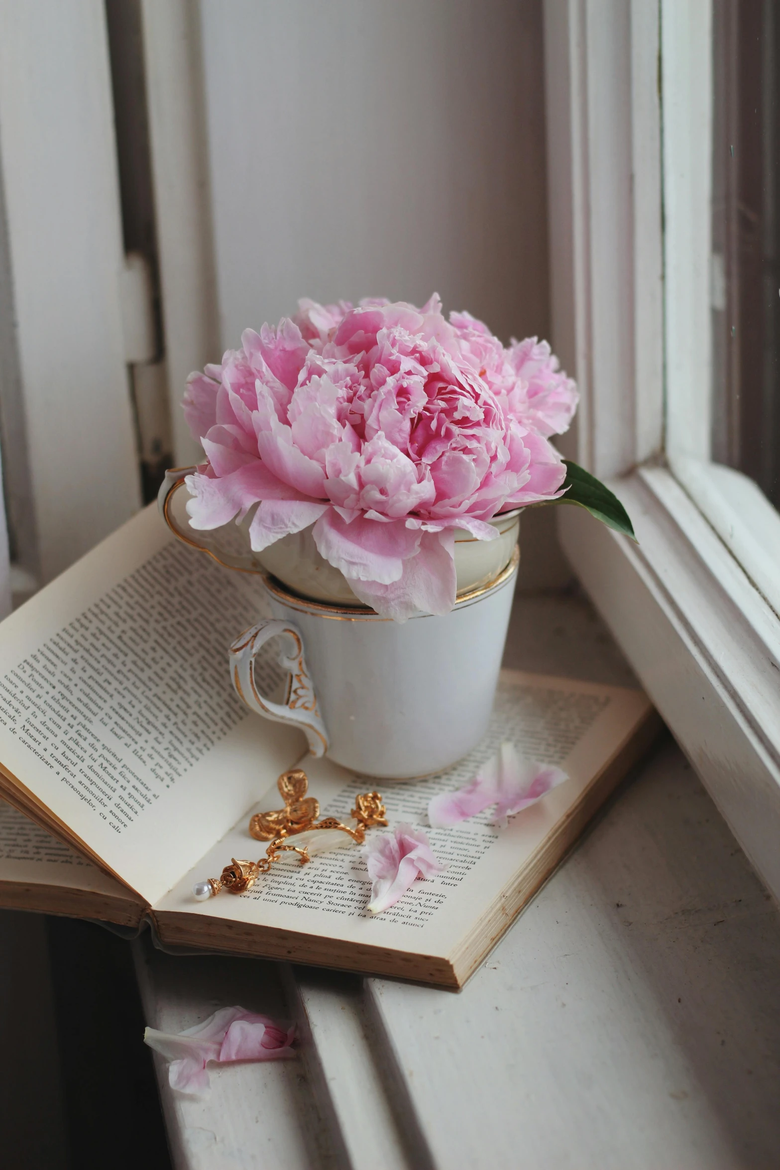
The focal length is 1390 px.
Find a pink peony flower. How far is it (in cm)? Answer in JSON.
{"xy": [377, 439], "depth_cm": 44.7}
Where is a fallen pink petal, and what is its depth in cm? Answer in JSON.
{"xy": [220, 1045], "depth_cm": 47.2}
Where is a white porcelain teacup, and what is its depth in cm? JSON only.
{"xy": [383, 677], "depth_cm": 51.5}
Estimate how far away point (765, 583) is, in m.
0.519
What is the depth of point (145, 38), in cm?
59.2
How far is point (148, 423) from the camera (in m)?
0.658
